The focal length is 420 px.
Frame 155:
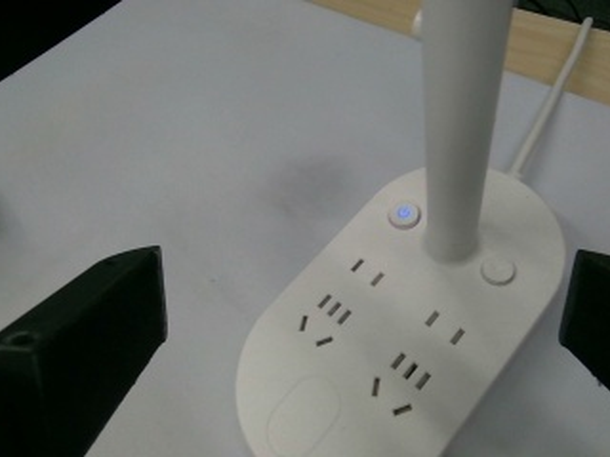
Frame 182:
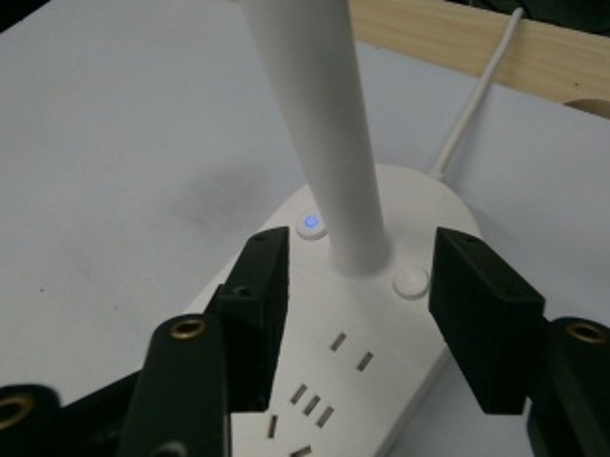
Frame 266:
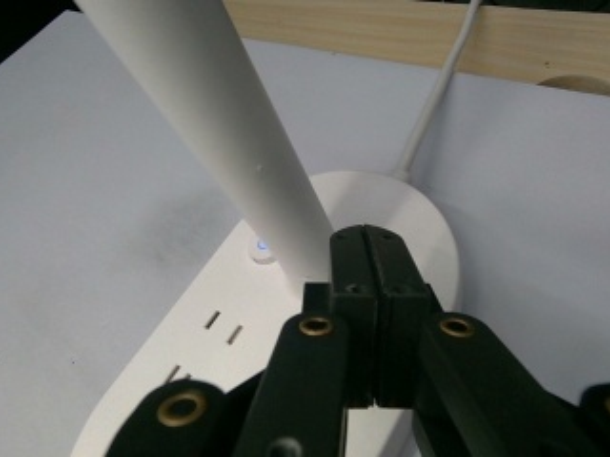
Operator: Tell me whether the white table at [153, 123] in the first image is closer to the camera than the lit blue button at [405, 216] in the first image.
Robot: No.
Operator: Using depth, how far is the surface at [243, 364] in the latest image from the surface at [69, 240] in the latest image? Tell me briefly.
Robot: Close to 177 mm.
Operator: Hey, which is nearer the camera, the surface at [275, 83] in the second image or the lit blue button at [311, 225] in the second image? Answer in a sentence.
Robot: Pretty sure it's the surface at [275, 83] in the second image.
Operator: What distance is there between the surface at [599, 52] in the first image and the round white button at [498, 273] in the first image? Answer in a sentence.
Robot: The distance is about 232 mm.
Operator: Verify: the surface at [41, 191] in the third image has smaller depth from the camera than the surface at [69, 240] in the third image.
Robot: No.
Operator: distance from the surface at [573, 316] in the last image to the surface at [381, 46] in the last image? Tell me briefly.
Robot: Close to 226 mm.
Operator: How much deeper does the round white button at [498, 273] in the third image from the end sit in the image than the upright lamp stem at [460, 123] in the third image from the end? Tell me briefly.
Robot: Roughly 58 mm farther from the camera.
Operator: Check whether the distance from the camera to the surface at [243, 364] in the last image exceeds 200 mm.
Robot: No.
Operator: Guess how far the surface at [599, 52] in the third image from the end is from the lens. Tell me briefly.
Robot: 296 mm or so.
